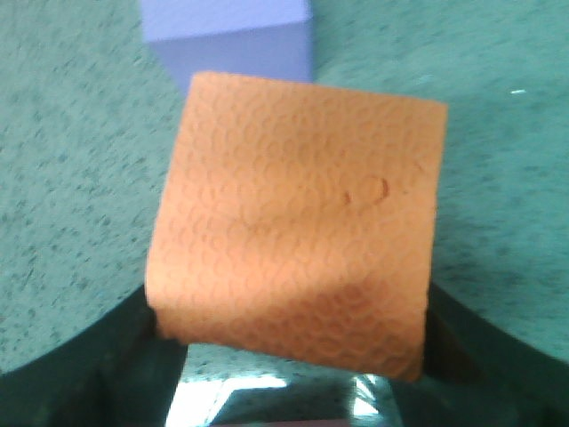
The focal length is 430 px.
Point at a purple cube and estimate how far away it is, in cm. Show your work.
Pixel: (253, 37)
Opposite edges: (151, 46), (310, 46)
Size in pixels = 310 - 151 = 159 px
Real size ≈ 6.0 cm
Depth = focal length * real size / size in pixels = 430 * 6.0 / 159 = 16.2 cm
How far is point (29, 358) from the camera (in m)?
0.198
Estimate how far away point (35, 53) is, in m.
0.228
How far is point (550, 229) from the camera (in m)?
0.194
